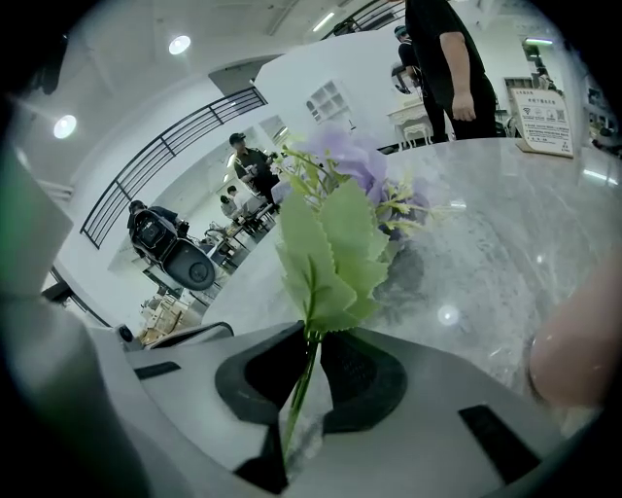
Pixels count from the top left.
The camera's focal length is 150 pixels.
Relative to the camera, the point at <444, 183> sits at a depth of 165mm.
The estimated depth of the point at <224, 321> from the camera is 236mm.
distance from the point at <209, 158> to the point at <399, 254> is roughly 4664mm
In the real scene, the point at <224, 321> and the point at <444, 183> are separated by 438mm, point to point.
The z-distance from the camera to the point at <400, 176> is 240mm.
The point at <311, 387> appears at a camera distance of 99mm.
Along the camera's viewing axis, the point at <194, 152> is 2567mm out.
